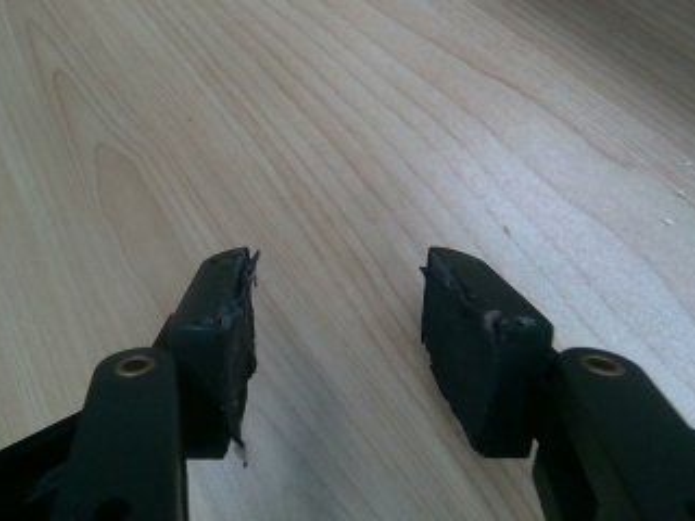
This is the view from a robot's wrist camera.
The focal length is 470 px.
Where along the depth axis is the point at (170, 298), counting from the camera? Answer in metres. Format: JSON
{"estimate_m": 0.164}
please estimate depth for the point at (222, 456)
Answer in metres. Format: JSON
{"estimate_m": 0.077}
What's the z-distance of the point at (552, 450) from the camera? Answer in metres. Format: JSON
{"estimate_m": 0.071}
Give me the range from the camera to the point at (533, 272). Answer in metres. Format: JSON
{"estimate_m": 0.131}
